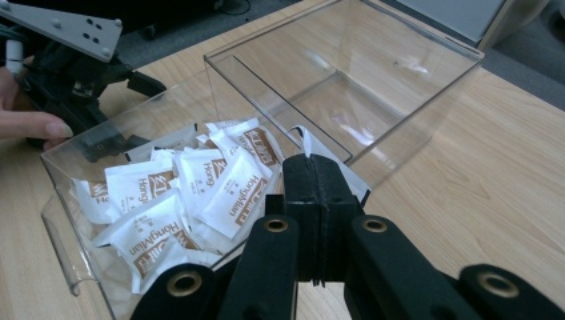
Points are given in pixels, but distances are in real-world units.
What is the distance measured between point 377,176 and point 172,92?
0.20 m

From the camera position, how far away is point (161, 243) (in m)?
0.20

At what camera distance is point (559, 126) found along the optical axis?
34.7 centimetres

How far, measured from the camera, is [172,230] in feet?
0.66

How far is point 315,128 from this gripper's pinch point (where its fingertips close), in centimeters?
10.0

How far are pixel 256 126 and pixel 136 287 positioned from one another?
0.537ft

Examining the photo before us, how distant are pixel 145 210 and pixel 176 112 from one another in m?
0.10

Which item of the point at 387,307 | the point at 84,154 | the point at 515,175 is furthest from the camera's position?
the point at 515,175

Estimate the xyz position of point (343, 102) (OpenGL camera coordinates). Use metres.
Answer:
(0.078, 0.073, -0.369)

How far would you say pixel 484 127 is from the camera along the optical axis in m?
0.35

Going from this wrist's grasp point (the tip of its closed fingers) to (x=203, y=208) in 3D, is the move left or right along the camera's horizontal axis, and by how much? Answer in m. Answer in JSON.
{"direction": "left", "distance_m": 0.067}

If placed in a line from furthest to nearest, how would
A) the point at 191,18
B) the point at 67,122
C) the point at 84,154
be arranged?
the point at 191,18 > the point at 67,122 > the point at 84,154

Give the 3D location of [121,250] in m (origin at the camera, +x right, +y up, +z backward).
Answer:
(-0.102, -0.058, -0.184)

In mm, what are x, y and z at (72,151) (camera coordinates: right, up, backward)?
(-157, 6, -216)

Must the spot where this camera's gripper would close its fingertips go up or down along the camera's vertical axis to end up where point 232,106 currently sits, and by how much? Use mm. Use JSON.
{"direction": "up", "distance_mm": 55}

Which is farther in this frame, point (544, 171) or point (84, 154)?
point (544, 171)

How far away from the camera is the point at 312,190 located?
0.09m

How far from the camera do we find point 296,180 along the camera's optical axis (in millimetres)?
94

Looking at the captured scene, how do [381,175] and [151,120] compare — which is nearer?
[151,120]

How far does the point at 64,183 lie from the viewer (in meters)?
0.20

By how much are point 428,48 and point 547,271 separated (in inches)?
8.95

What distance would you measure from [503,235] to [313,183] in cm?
27.3

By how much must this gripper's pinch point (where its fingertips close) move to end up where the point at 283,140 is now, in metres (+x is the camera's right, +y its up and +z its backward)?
(-0.008, 0.021, -0.113)

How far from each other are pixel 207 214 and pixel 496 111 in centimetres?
37.1

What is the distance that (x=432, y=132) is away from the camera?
1.033 ft

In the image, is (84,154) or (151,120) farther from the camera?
(151,120)

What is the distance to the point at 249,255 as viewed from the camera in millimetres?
62
